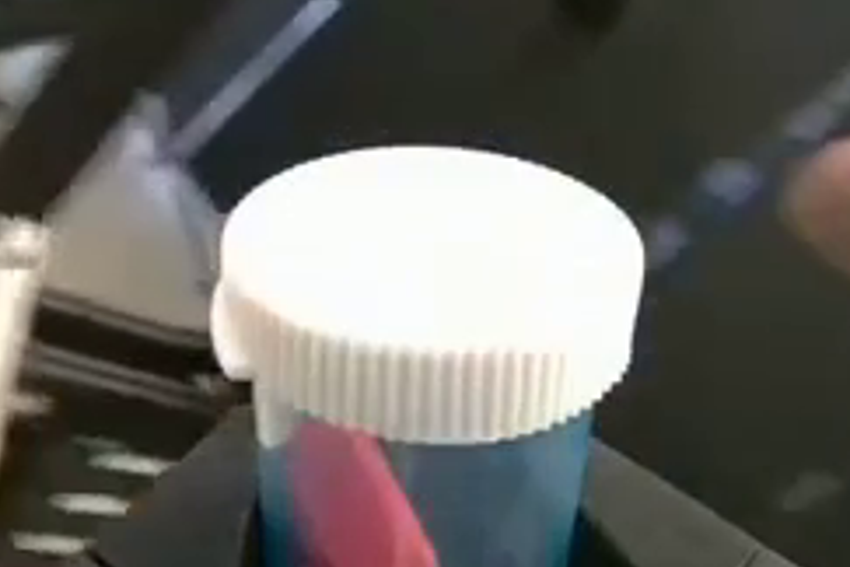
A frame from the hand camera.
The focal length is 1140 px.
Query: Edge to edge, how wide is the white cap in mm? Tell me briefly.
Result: That'd be about 25mm.
